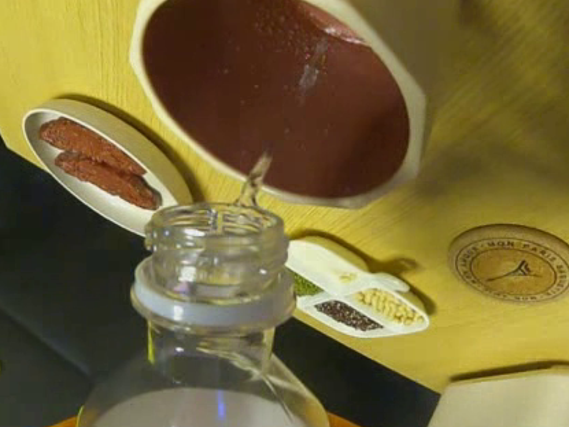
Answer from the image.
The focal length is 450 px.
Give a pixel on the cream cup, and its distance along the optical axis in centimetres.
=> [279, 87], 15cm
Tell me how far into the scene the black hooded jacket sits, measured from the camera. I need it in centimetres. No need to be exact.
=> The camera can't see the black hooded jacket from here.
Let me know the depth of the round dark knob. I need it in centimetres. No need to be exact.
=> I can't find the round dark knob in this picture.
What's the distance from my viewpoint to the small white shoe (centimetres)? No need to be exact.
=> I can't spot any small white shoe.
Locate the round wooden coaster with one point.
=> [514, 261]
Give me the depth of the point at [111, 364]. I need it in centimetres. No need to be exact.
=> Maybe 62cm.
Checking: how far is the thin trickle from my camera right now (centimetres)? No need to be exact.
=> Estimated at 13cm.
